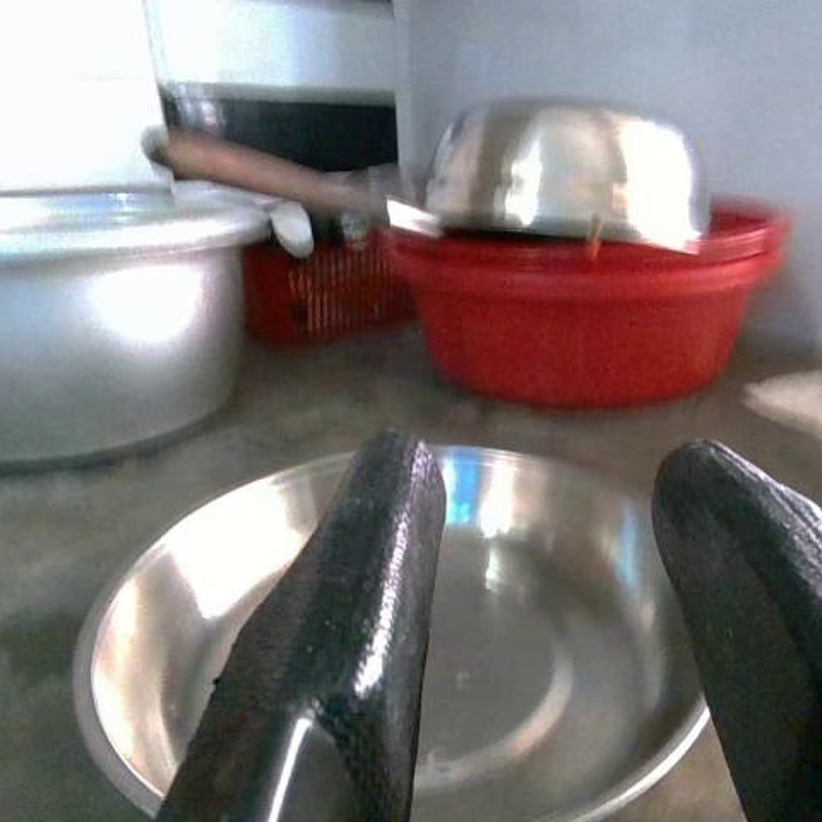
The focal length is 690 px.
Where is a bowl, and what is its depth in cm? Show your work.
Location: (644, 180)
Endpoints: (433, 158), (704, 182)
Size in pixels = √((704 − 433)² + (182 − 158)²) = 272 px
True size ≈ 17.4 cm
Depth = focal length × true size / size in pixels = 690 × 17.4 / 272 = 44.1 cm
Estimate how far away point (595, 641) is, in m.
0.231
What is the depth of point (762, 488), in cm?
8.0
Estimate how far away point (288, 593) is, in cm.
6.5
